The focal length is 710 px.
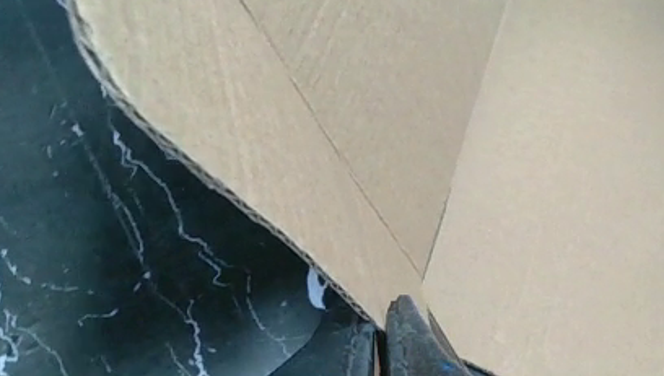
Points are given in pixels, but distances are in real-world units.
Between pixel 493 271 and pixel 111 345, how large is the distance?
0.527ft

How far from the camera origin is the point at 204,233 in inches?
10.79

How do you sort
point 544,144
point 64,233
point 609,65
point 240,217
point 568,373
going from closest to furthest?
point 64,233, point 240,217, point 568,373, point 544,144, point 609,65

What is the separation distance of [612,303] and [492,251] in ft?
0.246

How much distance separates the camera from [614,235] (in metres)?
0.343

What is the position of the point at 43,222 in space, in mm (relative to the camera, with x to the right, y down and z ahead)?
(-101, 12, 255)

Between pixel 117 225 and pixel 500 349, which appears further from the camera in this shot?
pixel 500 349

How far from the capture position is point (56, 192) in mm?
259

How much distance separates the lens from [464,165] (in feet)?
1.035

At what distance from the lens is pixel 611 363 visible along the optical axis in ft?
1.056

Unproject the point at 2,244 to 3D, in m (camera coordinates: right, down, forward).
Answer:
(-0.112, 0.020, 0.248)

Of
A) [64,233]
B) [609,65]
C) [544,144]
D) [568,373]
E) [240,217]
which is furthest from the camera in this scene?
[609,65]

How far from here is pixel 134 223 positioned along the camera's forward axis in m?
0.265

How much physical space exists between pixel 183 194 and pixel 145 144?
2.4cm

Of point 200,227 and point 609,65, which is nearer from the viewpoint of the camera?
point 200,227

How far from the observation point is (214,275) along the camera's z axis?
0.272 m

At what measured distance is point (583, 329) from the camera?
320mm

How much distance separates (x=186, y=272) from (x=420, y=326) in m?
0.166

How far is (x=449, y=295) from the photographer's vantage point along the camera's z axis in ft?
0.969

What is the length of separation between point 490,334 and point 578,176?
98 millimetres

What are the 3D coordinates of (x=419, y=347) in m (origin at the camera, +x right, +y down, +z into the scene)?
(0.013, 0.024, 0.106)

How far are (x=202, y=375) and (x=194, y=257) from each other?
0.044 metres

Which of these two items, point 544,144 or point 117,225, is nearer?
point 117,225
